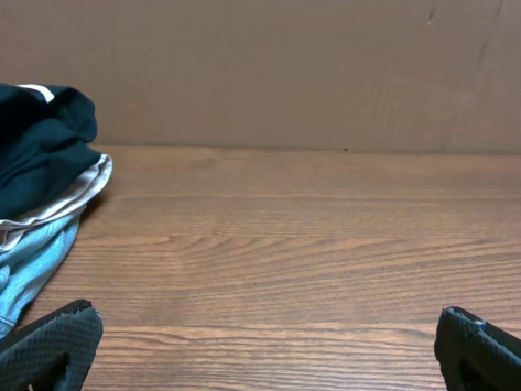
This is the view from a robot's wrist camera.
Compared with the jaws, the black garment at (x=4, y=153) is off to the left.
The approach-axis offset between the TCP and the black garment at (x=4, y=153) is 8.8 inches.
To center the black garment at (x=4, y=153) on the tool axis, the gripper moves 9.1 inches left and 1.3 inches down.
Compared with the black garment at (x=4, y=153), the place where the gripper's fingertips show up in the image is lower.
